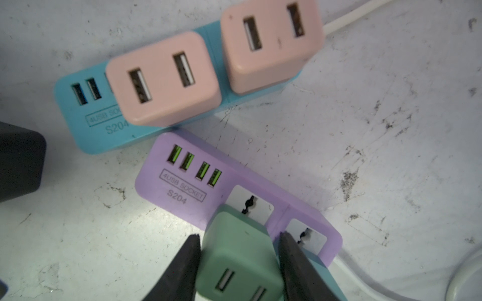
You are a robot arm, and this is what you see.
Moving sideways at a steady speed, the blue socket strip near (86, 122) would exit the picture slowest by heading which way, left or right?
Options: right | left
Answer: right
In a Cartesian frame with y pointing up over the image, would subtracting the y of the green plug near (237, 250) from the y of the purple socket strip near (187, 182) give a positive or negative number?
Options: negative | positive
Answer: positive
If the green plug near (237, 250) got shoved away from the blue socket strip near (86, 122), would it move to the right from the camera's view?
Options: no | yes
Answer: yes
